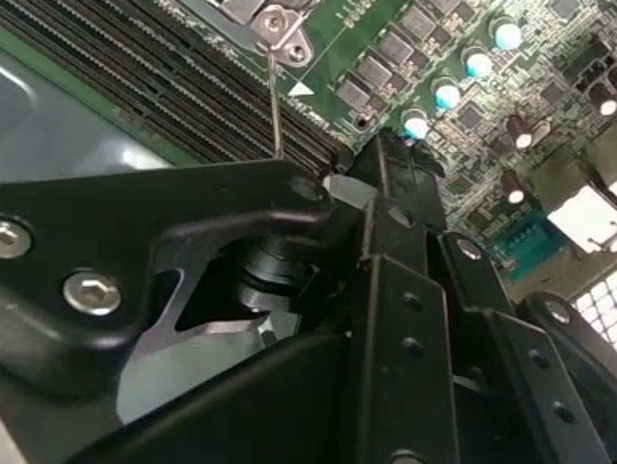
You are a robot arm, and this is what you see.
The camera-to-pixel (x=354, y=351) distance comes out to 8 cm.
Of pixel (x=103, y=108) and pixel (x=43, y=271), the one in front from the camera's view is pixel (x=43, y=271).
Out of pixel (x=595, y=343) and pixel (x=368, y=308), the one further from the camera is pixel (x=595, y=343).
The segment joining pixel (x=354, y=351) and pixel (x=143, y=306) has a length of 3 cm.
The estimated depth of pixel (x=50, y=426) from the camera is 7 cm.
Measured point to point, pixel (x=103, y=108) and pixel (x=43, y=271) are 16 cm apart.
